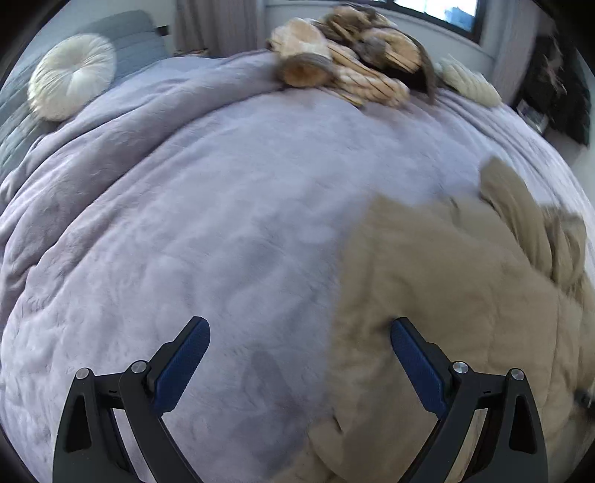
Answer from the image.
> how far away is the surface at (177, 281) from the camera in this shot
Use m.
about 0.179 m
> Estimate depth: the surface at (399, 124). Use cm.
about 32.2 cm
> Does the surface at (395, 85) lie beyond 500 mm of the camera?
no
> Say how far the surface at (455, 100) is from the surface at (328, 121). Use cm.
about 46.5 cm
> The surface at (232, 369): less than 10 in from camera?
yes
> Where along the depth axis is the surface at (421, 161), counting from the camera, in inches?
about 10.4 in
